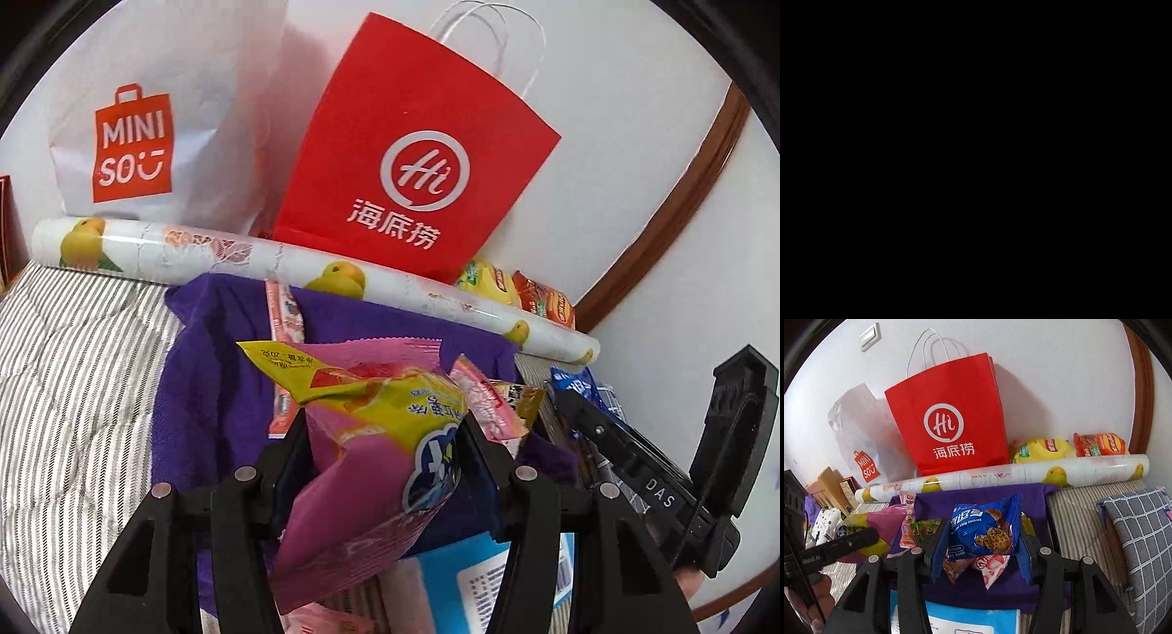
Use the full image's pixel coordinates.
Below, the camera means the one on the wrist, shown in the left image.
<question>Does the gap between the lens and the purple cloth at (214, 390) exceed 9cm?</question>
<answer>Yes.</answer>
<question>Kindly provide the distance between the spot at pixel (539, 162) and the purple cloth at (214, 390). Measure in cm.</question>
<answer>35.4</answer>
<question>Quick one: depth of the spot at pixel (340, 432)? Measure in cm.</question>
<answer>8.4</answer>
